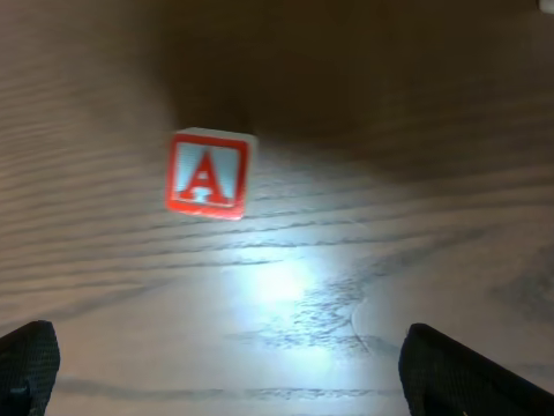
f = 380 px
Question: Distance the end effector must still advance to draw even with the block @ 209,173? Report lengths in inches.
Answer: 2.4 in

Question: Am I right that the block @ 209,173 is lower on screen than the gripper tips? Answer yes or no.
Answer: no

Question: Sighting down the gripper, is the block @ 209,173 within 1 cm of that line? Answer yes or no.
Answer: no

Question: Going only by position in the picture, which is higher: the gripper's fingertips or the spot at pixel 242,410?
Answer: the gripper's fingertips

